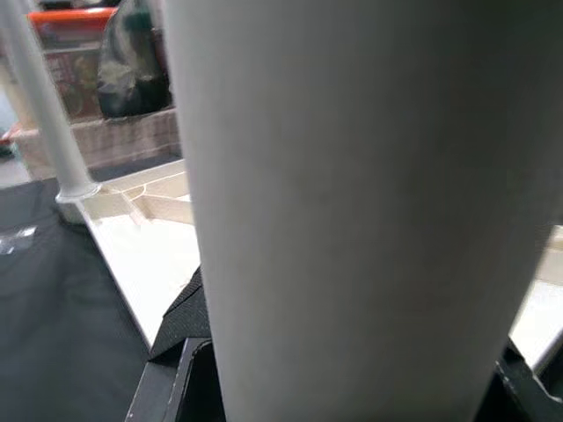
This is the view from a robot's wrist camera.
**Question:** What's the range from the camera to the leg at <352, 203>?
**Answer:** 1.8 in

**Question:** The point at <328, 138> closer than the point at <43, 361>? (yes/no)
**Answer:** yes

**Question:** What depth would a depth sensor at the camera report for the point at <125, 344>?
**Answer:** 11.1 in

